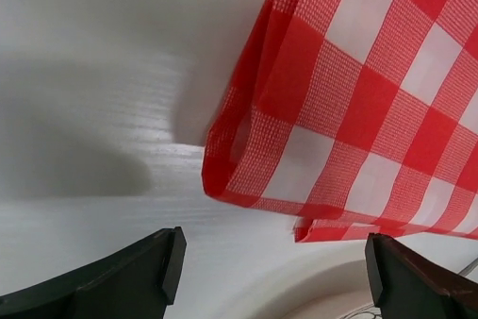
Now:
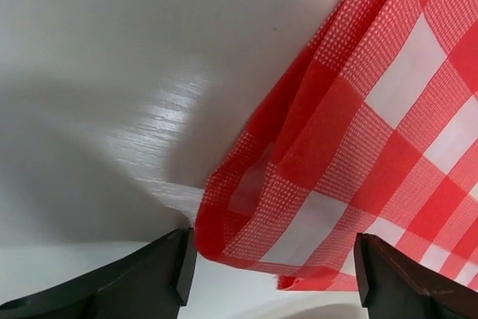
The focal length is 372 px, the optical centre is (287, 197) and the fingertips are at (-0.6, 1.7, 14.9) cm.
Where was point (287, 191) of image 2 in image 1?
[271, 126]
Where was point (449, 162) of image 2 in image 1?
[429, 93]
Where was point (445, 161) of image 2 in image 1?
[425, 92]
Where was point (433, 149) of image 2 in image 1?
[409, 81]
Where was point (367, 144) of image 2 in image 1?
[339, 80]
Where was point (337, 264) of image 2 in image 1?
[340, 202]
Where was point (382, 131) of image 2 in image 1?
[351, 66]
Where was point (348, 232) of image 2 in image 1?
[342, 169]
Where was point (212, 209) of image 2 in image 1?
[215, 160]
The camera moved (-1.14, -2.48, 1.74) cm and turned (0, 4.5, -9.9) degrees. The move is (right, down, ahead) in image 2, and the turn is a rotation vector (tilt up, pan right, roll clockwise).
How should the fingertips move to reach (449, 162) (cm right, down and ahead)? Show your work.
In image 1: (429, 93)
Lens distortion: small
With the camera's turn undone = (429, 93) rotated by (0, -4.5, 9.9) degrees = (412, 119)
Parallax in y = 119 − 162 = -43 px
Pixels from centre = 119 − 197 = -78 px
Depth = (focal length × move down − pixels from centre × move ahead) ÷ parallax = (372 × (-2.48) − (-78) × 1.74) ÷ (-43) = (-922.56 − (-135.72)) ÷ (-43) = -786.84 ÷ (-43) = 18.3 cm
Right of the camera = (x − centre x) × depth ÷ focal length = (449 − 287) × 18.3 ÷ 372 = 8.0 cm
Down from the camera = (y − centre y) × depth ÷ focal length = (162 − 197) × 18.3 ÷ 372 = -1.7 cm
Offset = (right, down, depth) − fingertips = (8.0, -1.7, 18.3) − (-0.6, 1.7, 14.9) = (8.6, -3.4, 3.4) cm
Between the fingers? no
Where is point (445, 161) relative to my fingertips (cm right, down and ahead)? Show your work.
In image 1: (425, 92)
Lens distortion: small
With the camera's turn undone = (425, 92) rotated by (0, -4.5, 9.9) degrees = (408, 117)
Parallax in y = 117 − 161 = -44 px
Pixels from centre = 117 − 197 = -80 px
Depth = (focal length × move down − pixels from centre × move ahead) ÷ parallax = (372 × (-2.48) − (-80) × 1.74) ÷ (-44) = (-922.56 − (-139.2)) ÷ (-44) = -783.36 ÷ (-44) = 17.8 cm
Right of the camera = (x − centre x) × depth ÷ focal length = (445 − 287) × 17.8 ÷ 372 = 7.6 cm
Down from the camera = (y − centre y) × depth ÷ focal length = (161 − 197) × 17.8 ÷ 372 = -1.7 cm
Offset = (right, down, depth) − fingertips = (7.6, -1.7, 17.8) − (-0.6, 1.7, 14.9) = (8.2, -3.4, 2.9) cm
Between the fingers? no
